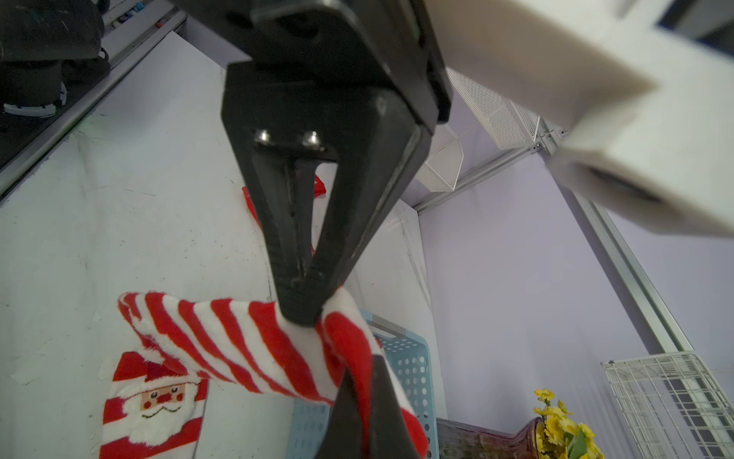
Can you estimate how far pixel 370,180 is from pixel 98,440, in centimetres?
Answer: Roughly 32.8 centimetres in a straight line.
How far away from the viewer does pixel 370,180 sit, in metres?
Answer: I'd say 0.074 metres.
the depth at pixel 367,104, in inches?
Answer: It's roughly 2.6 inches from the lens.
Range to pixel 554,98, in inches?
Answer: 2.6 inches or so.
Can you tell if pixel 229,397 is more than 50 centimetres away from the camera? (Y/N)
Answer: N
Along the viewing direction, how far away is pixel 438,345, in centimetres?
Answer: Somewhere near 64.4 centimetres.
